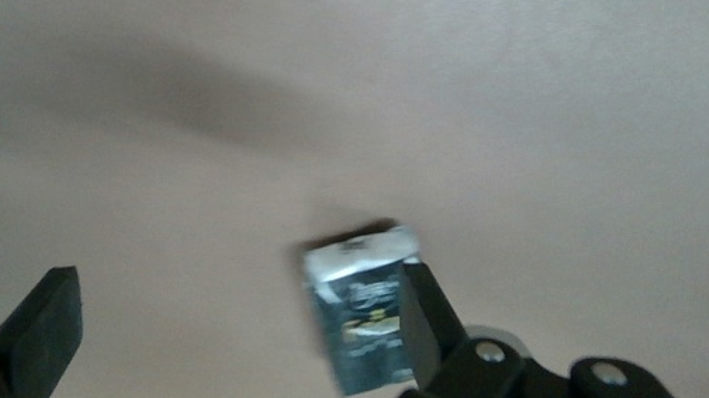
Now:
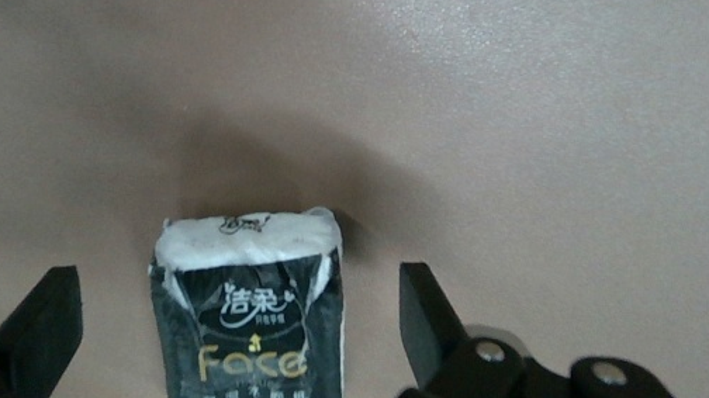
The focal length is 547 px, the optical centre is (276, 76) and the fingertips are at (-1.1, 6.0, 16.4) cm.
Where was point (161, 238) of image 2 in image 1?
[304, 263]
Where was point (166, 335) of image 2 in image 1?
[323, 321]
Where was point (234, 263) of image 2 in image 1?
[356, 271]
